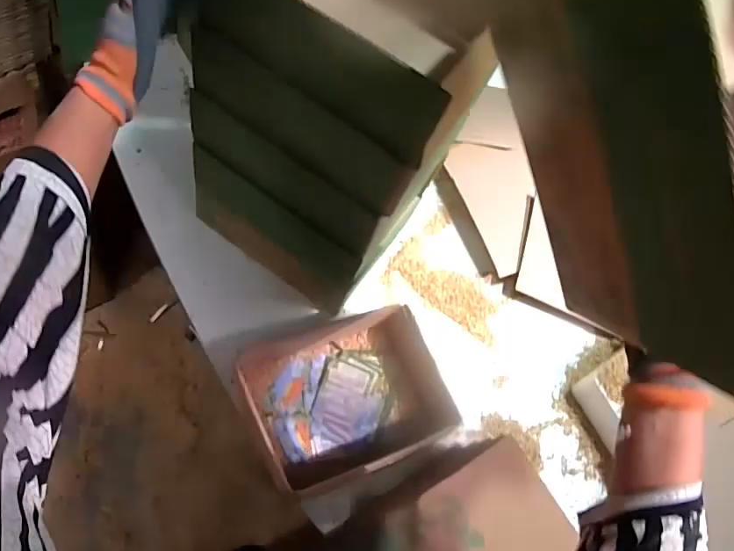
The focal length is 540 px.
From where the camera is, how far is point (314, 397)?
2.201 feet

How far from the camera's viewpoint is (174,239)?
0.73 m

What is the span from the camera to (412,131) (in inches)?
15.74

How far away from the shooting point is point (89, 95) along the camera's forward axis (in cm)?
32.6

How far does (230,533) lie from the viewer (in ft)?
4.01

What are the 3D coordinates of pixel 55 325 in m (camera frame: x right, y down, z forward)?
(-0.196, 0.033, 0.294)

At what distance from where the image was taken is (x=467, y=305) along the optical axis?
802mm

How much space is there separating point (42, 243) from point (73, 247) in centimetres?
2.5

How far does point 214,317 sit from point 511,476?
0.42 m

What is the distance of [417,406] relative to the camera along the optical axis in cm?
69.2

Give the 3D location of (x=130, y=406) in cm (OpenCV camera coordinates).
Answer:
(-64.1, 35.1, 131.8)

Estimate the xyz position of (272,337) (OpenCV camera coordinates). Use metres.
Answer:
(-0.125, 0.082, 0.701)

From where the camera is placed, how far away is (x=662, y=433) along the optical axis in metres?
0.32

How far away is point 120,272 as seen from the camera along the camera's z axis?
56.70 inches

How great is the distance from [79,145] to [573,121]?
0.32 meters
